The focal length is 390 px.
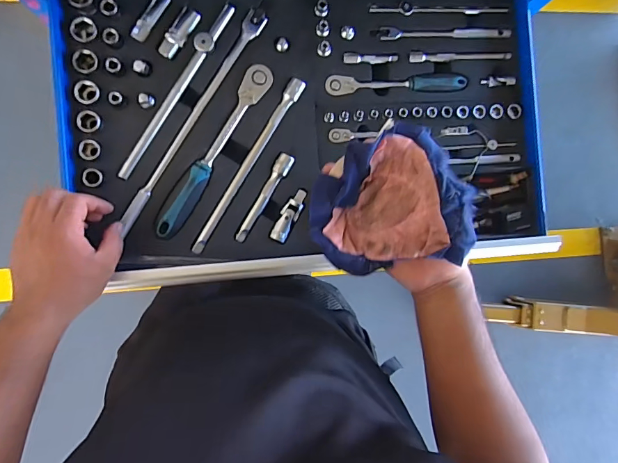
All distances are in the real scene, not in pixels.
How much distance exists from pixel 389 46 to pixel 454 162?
17.8cm

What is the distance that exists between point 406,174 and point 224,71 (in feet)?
0.91

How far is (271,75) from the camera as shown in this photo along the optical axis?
0.49 meters

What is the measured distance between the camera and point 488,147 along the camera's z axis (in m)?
0.52

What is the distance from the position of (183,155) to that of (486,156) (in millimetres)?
397

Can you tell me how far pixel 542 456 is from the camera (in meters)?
0.37

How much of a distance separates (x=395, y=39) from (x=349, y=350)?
0.40 metres

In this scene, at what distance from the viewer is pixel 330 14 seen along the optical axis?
0.50 meters

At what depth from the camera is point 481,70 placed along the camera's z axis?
0.52 m

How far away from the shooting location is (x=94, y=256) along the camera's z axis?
422 mm

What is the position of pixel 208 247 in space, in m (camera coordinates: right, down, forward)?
(-0.122, 0.019, 0.493)

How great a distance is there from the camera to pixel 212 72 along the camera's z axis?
0.49 metres

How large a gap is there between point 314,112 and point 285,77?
0.06 m

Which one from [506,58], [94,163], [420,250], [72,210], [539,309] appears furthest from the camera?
[539,309]

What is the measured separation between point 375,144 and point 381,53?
0.734 feet

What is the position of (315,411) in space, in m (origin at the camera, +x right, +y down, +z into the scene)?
(0.006, 0.128, 0.282)

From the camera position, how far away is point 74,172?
471mm

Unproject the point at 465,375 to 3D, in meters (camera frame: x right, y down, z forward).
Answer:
(0.156, 0.142, 0.383)

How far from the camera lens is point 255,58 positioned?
0.50 meters

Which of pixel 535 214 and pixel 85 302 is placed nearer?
pixel 85 302

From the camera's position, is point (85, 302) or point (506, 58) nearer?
point (85, 302)

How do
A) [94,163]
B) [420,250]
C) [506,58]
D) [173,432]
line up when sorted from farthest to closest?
[506,58] > [94,163] > [420,250] > [173,432]

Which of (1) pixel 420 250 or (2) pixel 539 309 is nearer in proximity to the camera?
(1) pixel 420 250
